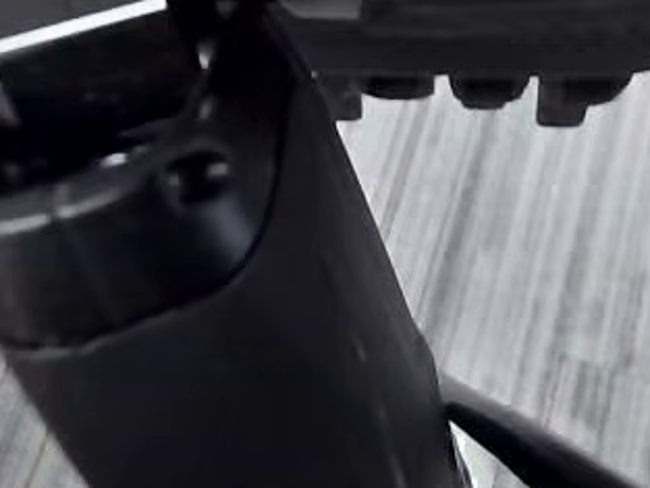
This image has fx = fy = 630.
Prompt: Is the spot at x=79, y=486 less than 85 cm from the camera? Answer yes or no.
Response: Yes.

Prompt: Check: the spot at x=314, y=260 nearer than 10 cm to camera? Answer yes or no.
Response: Yes.

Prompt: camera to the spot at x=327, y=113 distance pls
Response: Maybe 7.2 cm.

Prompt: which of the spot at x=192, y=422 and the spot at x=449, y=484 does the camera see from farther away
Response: The spot at x=449, y=484 is the farther one.

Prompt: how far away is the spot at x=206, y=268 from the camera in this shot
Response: That's 5.5 cm.

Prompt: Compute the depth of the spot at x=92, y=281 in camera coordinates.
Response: Approximately 5.3 cm.

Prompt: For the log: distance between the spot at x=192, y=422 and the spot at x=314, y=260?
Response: I'd say 1.9 cm.

